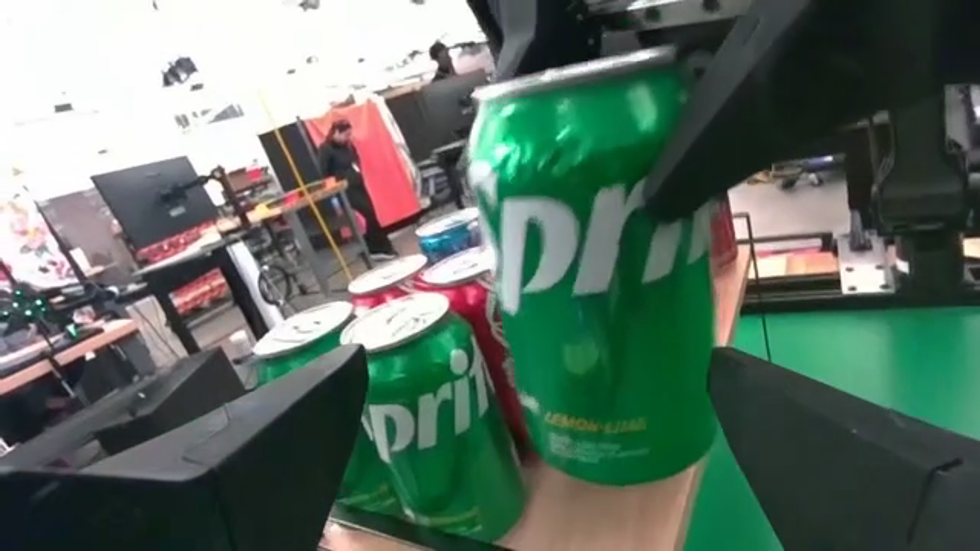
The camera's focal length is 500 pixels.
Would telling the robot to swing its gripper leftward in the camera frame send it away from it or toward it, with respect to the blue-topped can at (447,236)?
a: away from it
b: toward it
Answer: b
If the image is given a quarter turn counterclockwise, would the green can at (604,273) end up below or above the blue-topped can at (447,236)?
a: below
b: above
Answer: b
